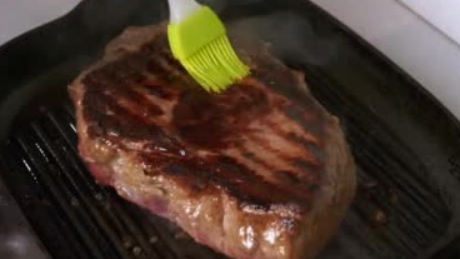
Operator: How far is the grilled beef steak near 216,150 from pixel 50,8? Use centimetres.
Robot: Roughly 24.1cm
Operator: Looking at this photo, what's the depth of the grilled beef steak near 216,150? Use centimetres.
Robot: Roughly 66.5cm
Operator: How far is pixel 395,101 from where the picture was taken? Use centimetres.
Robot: Roughly 71.3cm
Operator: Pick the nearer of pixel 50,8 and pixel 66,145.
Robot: Pixel 66,145
